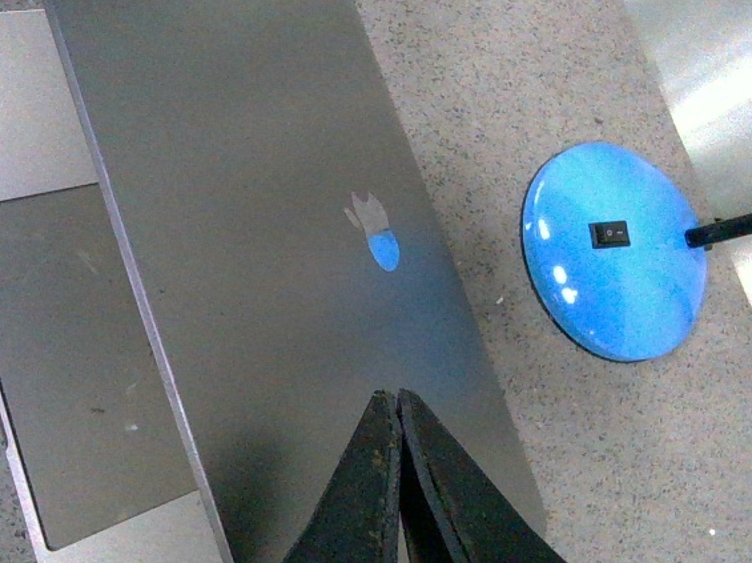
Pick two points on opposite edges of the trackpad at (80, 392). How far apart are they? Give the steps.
Physical span ≈ 13.3 cm
Edges: (18, 200), (122, 520)
Span in pixels = √((122 − 18)² + (520 − 200)²) = 336 px
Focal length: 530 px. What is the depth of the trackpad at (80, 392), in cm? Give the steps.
Depth = focal length × physical span / span in pixels = 530 × 13.3 / 336 = 21.0 cm
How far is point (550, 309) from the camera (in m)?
0.301
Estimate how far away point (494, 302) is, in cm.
29.4
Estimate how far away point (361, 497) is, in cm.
7.0
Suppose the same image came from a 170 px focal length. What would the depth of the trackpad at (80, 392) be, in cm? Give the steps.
Depth = focal length × physical span / span in pixels = 170 × 13.3 / 336 = 6.7 cm
